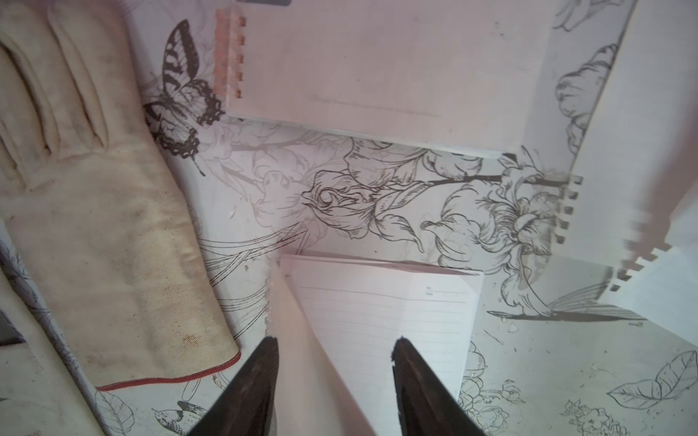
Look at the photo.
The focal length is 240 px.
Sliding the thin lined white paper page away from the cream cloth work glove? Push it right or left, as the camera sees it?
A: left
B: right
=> B
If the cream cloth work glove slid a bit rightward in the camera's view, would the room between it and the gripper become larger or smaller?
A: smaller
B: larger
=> A
